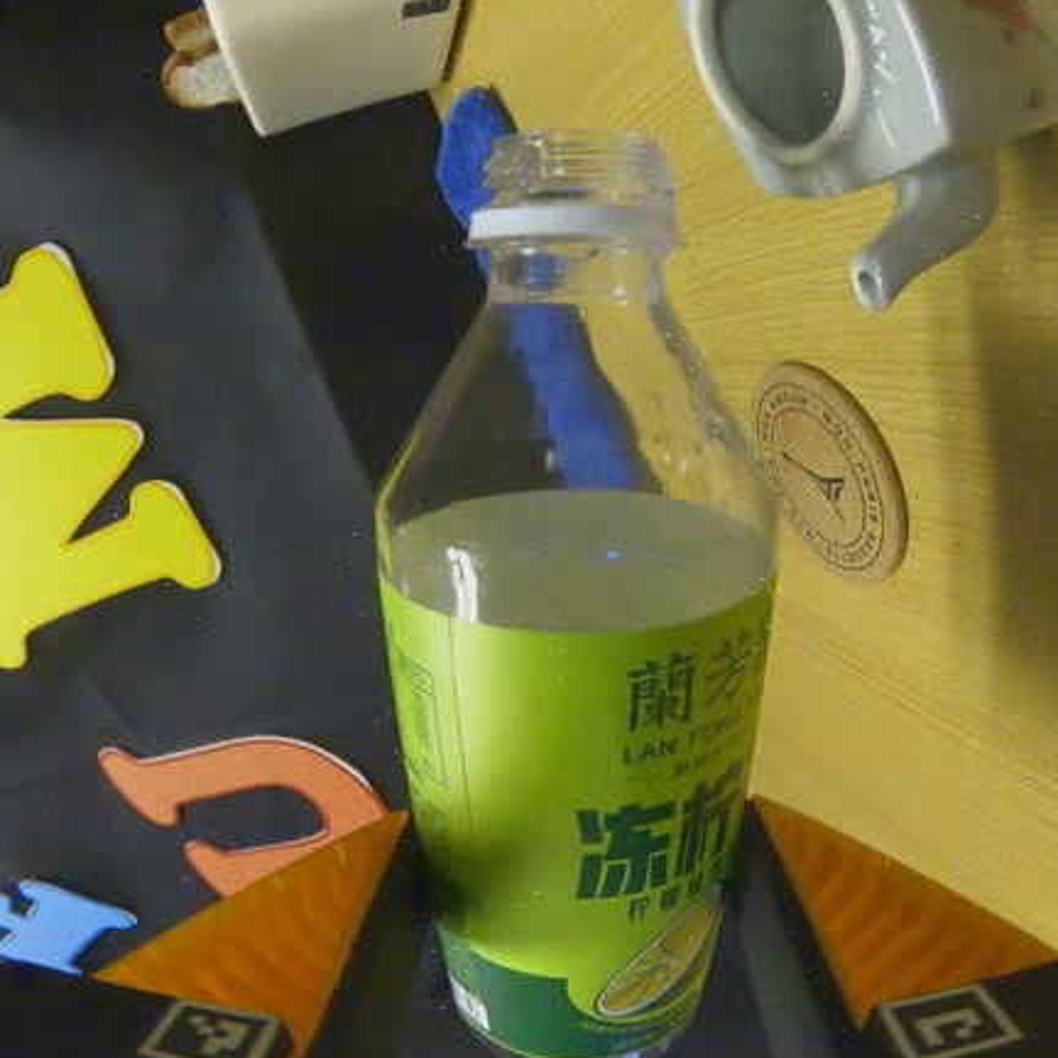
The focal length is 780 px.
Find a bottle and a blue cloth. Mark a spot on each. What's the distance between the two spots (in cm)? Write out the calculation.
Bottle: pixel (574, 513), depth ~ 9.4 cm
Blue cloth: pixel (552, 348), depth ~ 10.0 cm
Offset in the image plane ~ 2.4 cm
Depth offset = 10.0 - 9.4 = 0.6 cm
Total distance = sqrt(offset in the image plane**2 + depth offset**2) = sqrt(2.4**2 + 0.6**2) = 2.5 cm
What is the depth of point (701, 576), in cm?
9.5
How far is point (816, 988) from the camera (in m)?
0.075
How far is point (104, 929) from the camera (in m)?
0.671
